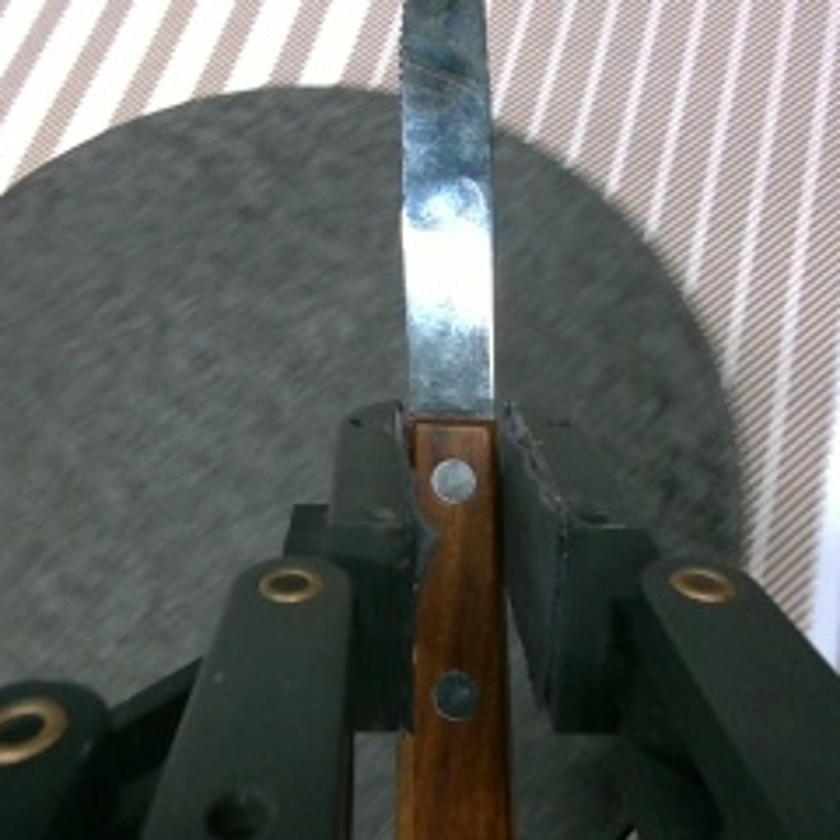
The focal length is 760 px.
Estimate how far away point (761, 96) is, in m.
0.216
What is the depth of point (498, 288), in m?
0.184
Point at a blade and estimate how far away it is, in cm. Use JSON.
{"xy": [446, 75], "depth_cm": 10.0}
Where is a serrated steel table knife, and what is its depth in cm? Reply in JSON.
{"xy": [456, 743], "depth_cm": 8.3}
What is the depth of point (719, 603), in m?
0.065
